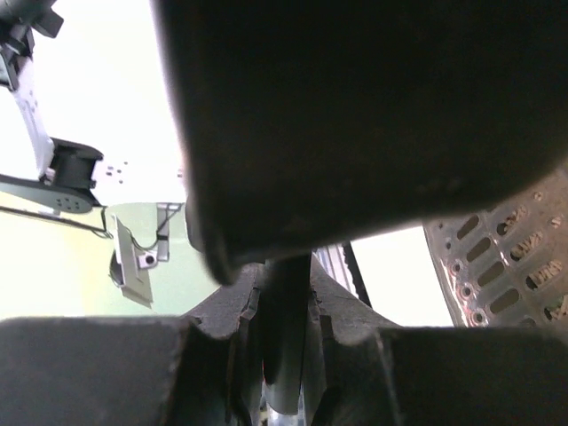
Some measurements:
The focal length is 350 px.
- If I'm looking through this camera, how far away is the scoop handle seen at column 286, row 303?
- From where the picture was taken, the scoop handle seen at column 286, row 303 is about 9.2 cm away.
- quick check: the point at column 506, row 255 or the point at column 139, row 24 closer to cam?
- Between the point at column 506, row 255 and the point at column 139, row 24, the one that comes first in depth is the point at column 506, row 255.
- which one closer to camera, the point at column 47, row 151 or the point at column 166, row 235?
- In the depth comparison of the point at column 47, row 151 and the point at column 166, row 235, the closer one is the point at column 47, row 151.
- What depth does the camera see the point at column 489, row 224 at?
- The estimated depth of the point at column 489, row 224 from the camera is 12.3 cm.
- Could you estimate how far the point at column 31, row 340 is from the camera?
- The depth of the point at column 31, row 340 is 3.3 cm.
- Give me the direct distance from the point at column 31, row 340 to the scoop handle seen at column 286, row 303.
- distance from the point at column 31, row 340 to the scoop handle seen at column 286, row 303 is roughly 6.5 cm
